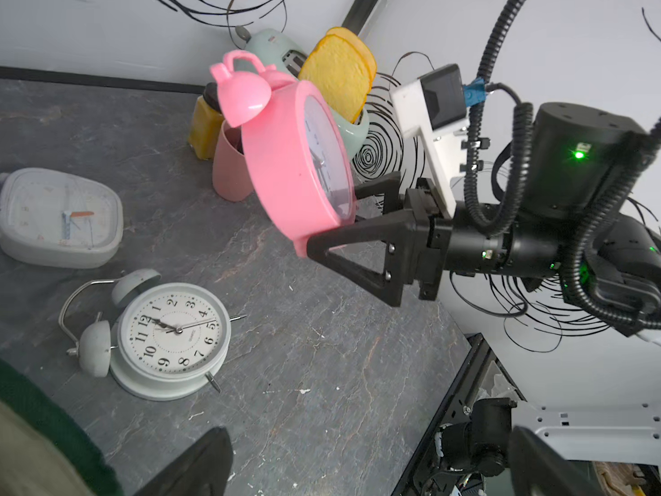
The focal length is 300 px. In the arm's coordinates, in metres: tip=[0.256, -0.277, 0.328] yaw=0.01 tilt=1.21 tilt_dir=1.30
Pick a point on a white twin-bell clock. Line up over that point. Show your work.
White twin-bell clock: at (170, 335)
Going straight down, the gripper lands at: (178, 488)
Offset right in the image ≈ -0.057 m
Offset up in the image ≈ 0.122 m
Image right, in the arm's axes = (cos(yaw), sin(yaw)) = (cos(0.01), sin(0.01)) = (1.000, 0.010)
Image up, in the arm's axes = (-sin(yaw), cos(yaw)) = (-0.010, 1.000)
Move = offset right × image right + offset up × image up = -0.057 × (1.000, 0.010) + 0.122 × (-0.010, 1.000) = (-0.058, 0.121) m
Target = tip + move = (0.256, -0.277) + (-0.058, 0.121) = (0.198, -0.156) m
Length of the move = √((-0.058)² + 0.121²) = 0.134 m
Already lined up (within 0.02 m)? 0.134 ≥ 0.02, so no
